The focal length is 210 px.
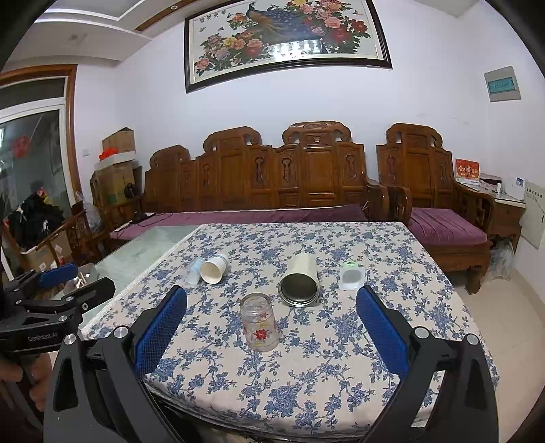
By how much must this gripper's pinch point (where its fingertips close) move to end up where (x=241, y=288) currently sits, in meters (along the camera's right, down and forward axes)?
(-0.081, 0.121, 0.416)

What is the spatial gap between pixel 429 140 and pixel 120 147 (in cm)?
293.0

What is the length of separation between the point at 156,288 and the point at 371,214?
1159 millimetres

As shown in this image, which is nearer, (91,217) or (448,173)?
(448,173)

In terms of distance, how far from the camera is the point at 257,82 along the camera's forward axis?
141.2cm

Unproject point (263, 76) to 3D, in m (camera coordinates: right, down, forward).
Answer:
(-0.066, -1.248, 1.383)

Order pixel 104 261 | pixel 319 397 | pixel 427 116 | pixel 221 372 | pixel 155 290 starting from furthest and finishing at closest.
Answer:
pixel 427 116 → pixel 104 261 → pixel 155 290 → pixel 221 372 → pixel 319 397

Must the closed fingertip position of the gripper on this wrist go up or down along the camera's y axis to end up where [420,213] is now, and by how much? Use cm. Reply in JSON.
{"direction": "up", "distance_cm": 14.5}

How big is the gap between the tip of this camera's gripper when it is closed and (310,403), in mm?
260

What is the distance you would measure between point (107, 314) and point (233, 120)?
1644 mm

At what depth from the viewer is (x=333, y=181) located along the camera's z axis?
148.0 cm

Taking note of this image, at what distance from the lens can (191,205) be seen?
5.974 ft

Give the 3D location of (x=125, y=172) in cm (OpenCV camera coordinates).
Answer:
(-153.1, -59.9, 176.6)

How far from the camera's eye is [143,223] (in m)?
1.62

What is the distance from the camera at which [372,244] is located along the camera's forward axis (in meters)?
0.69

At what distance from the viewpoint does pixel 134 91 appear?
165.0 cm

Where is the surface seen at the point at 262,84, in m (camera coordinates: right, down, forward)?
(-0.069, -1.183, 1.411)

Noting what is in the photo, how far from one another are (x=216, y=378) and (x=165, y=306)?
0.30m

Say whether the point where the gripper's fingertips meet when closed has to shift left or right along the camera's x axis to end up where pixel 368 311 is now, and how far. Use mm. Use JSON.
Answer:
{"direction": "right", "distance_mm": 50}

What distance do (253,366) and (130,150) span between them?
2.46 m

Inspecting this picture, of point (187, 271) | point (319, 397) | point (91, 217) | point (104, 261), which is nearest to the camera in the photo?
point (319, 397)

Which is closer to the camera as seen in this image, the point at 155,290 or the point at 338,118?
the point at 155,290

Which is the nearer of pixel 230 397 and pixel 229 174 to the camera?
pixel 230 397

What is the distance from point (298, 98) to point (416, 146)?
98.9 cm

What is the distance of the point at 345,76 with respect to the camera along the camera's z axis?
1.23 metres

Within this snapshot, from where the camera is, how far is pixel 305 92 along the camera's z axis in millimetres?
1365

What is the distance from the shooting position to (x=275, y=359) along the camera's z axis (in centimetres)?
32.9
